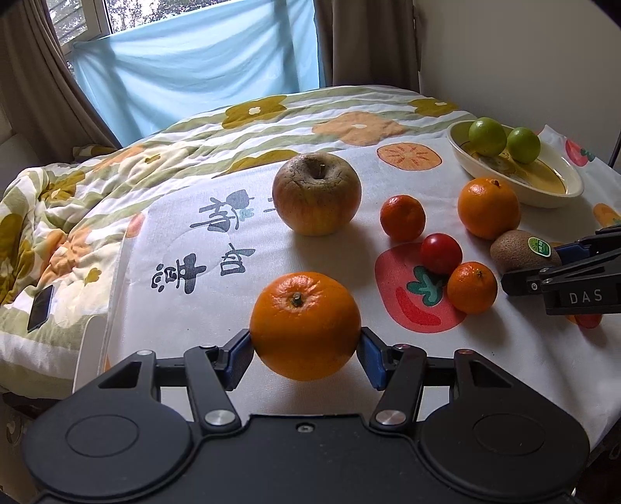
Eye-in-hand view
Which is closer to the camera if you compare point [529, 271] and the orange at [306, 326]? The orange at [306, 326].
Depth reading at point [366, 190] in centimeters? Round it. Approximately 29 cm.
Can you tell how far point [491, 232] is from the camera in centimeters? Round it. Approximately 20 cm.
